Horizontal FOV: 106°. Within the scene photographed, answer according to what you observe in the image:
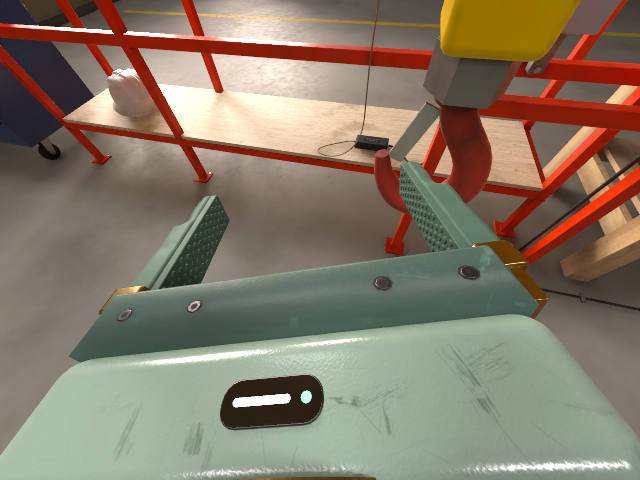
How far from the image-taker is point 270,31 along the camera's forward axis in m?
2.37

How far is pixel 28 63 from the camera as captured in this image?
1157mm

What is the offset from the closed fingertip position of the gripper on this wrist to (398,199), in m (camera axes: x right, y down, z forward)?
(0.099, -0.019, 0.133)

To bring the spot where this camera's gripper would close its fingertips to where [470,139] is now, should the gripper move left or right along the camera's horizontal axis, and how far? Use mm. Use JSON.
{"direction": "right", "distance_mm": 135}

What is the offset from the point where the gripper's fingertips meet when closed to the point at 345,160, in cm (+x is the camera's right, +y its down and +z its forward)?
(10.4, -27.2, 76.1)

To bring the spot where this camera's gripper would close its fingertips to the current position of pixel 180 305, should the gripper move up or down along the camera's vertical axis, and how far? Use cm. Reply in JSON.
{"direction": "down", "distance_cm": 4.7}

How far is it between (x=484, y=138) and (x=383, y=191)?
0.10 metres

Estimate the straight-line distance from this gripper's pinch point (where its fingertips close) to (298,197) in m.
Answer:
1.02

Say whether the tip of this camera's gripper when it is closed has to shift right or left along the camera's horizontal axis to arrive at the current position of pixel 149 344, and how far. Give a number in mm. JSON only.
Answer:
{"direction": "left", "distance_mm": 34}

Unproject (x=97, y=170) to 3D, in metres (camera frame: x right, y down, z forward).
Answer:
(-1.209, -0.378, 1.306)

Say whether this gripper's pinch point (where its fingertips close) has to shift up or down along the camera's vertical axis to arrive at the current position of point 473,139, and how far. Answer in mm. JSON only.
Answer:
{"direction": "up", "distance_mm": 57}

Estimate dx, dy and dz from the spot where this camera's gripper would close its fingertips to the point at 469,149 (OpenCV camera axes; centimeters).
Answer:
(13.8, -5.1, 6.1)

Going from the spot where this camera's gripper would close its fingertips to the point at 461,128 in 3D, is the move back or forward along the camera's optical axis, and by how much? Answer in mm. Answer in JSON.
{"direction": "forward", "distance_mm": 49}

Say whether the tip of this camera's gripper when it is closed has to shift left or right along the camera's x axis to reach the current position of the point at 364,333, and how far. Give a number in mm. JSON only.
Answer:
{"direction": "right", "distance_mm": 17}

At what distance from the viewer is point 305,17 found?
8.401 ft

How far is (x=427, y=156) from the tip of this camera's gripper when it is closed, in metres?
0.56

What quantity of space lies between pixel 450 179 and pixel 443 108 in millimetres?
81

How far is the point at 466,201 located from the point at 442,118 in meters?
0.10

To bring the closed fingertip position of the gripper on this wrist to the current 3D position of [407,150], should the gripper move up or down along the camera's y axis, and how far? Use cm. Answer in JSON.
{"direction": "up", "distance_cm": 6.1}

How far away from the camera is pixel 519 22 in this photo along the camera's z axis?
0.420 feet
